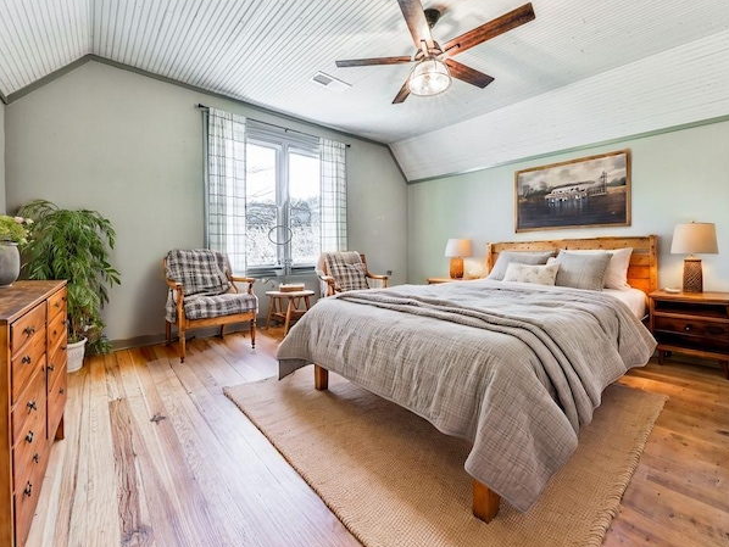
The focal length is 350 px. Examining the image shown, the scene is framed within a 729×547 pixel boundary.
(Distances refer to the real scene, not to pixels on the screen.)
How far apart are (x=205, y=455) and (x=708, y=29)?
4.35m

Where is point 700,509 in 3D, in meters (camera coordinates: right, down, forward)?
(1.28, 0.90, 1.36)

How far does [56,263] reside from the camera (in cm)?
266

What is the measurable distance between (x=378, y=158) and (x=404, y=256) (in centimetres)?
162

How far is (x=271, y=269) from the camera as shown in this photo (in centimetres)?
443

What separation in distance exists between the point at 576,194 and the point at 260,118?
3747 millimetres

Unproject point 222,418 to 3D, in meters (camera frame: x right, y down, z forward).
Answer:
(-0.84, 0.86, 2.07)

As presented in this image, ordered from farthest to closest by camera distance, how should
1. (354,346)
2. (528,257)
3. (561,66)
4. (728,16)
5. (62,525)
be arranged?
(528,257)
(561,66)
(728,16)
(354,346)
(62,525)

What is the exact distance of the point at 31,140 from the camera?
2893 mm

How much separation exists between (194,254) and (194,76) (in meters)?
1.78

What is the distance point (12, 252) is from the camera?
155cm

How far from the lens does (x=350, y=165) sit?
5.09m

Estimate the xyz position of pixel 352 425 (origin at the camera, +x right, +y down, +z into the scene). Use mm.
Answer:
(-66, 854, 1968)

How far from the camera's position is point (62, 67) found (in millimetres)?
2965

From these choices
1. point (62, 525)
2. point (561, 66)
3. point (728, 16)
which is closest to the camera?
point (62, 525)

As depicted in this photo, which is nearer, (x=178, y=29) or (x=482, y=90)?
(x=178, y=29)

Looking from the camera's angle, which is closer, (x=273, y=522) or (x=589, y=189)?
(x=273, y=522)

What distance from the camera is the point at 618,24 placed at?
2547 millimetres

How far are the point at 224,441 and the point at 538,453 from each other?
4.87 feet

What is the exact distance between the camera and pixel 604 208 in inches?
147

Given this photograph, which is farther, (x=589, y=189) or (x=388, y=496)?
(x=589, y=189)

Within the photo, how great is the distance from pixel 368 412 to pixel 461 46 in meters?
2.44

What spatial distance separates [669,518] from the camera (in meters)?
1.32
